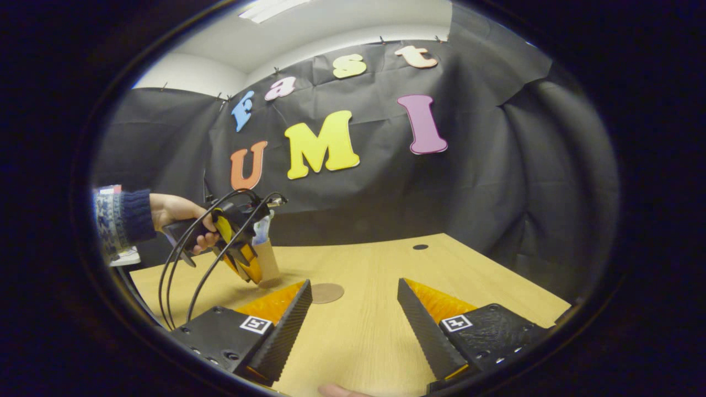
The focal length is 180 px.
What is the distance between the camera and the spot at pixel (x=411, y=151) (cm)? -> 63.6
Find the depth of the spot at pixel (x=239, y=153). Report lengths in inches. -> 35.6
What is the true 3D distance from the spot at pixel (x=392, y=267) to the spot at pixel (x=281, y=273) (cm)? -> 33.2
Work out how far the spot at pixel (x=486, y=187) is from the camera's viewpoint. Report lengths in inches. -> 22.6
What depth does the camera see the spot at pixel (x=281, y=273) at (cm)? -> 46.6
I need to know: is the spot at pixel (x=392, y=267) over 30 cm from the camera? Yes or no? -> yes
